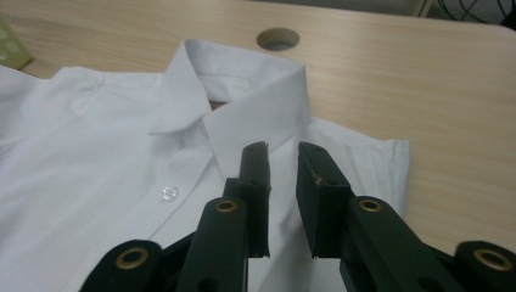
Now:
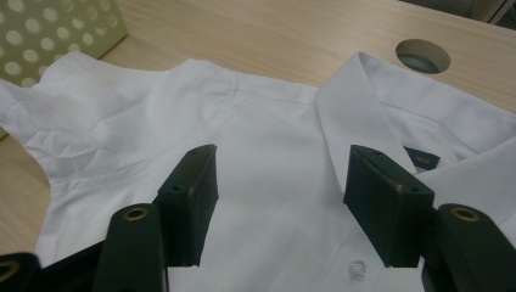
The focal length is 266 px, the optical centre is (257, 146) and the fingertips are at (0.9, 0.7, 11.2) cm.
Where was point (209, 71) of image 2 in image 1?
[79, 73]
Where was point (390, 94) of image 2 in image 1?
[219, 66]
